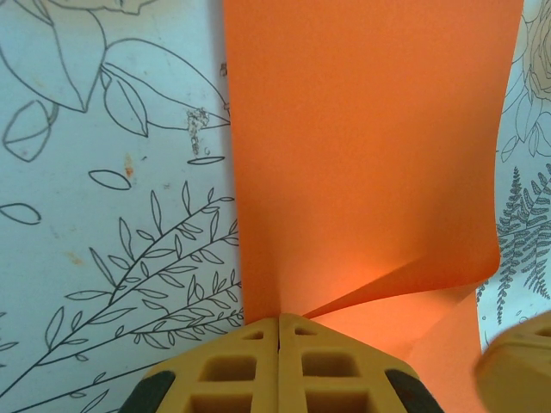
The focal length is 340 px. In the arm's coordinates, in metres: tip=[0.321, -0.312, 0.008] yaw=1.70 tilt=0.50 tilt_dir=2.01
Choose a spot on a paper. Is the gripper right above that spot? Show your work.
Paper: at (119, 271)
Where the gripper would land: (276, 330)
Gap right in the picture ≈ -0.037 m
Gap up in the picture ≈ 0.028 m
Picture right, in the arm's axes = (cos(yaw), sin(yaw)) = (cos(1.70), sin(1.70)) = (-0.129, 0.992)
Picture up, in the arm's axes = (-sin(yaw), cos(yaw)) = (-0.992, -0.129)
Move = gap right * picture right + gap up * picture up = -0.037 * (-0.129, 0.992) + 0.028 * (-0.992, -0.129) = (-0.023, -0.040) m
Goal = tip + move = (0.321, -0.312) + (-0.023, -0.040) = (0.298, -0.352) m
Length of the move = sqrt((-0.023)^2 + (-0.040)^2) = 0.046 m
Lined up (within 0.02 m)? 0.046 >= 0.02, so no
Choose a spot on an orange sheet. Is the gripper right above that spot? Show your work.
Orange sheet: at (366, 102)
Where the gripper would land: (276, 330)
Gap right in the picture ≈ 0.026 m
Gap up in the picture ≈ 0.060 m
Picture right, in the arm's axes = (cos(yaw), sin(yaw)) = (cos(1.70), sin(1.70)) = (-0.129, 0.992)
Picture up, in the arm's axes = (-sin(yaw), cos(yaw)) = (-0.992, -0.129)
Move = gap right * picture right + gap up * picture up = 0.026 * (-0.129, 0.992) + 0.060 * (-0.992, -0.129) = (-0.063, 0.018) m
Goal = tip + move = (0.321, -0.312) + (-0.063, 0.018) = (0.258, -0.294) m
Length of the move = sqrt((-0.063)^2 + 0.018^2) = 0.066 m
Lined up (within 0.02 m)? 0.066 >= 0.02, so no
